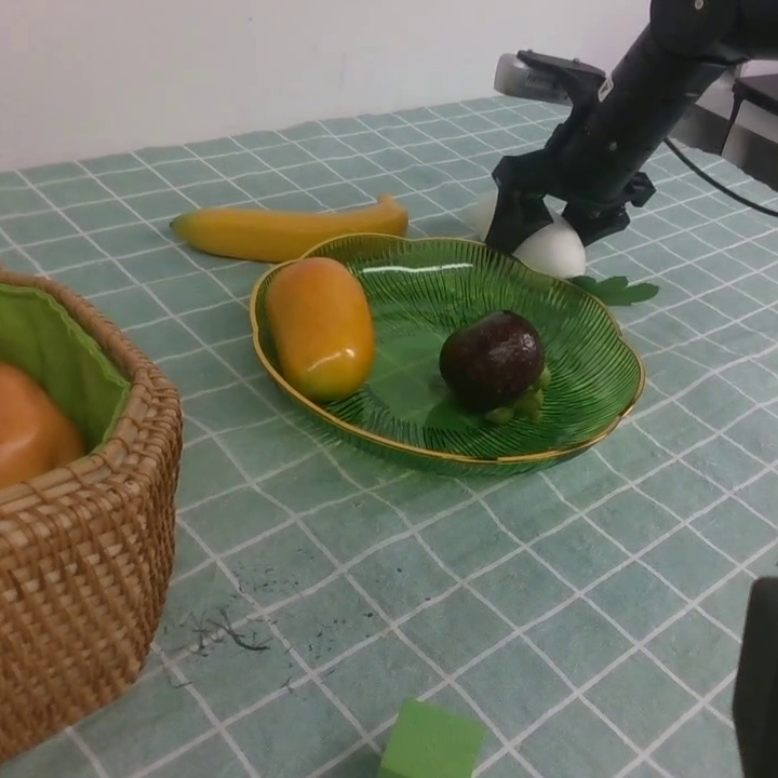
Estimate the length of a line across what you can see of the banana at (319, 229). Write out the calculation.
Physical size ≈ 17.2 cm
Edge pixels: (183, 240), (408, 223)
Size in the image = √((408 - 183)² + (240 - 223)²) = 226 px
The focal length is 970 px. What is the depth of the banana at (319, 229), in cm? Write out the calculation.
Distance = focal length · physical size / size in the image = 970 · 17.2 / 226 = 73.8 cm
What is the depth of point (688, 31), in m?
0.557
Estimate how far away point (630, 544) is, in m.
0.574
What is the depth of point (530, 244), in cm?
69.7
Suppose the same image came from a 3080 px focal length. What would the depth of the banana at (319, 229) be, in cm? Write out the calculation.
Distance = focal length · physical size / size in the image = 3080 · 17.2 / 226 = 234.4 cm
